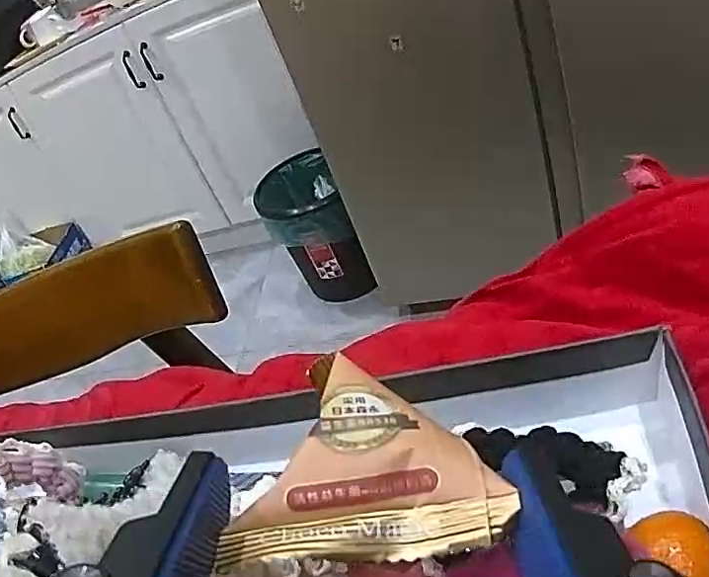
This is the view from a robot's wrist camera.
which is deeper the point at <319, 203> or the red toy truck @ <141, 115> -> No red toy truck visible
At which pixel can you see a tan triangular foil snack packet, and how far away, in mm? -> <374, 483>, 116mm
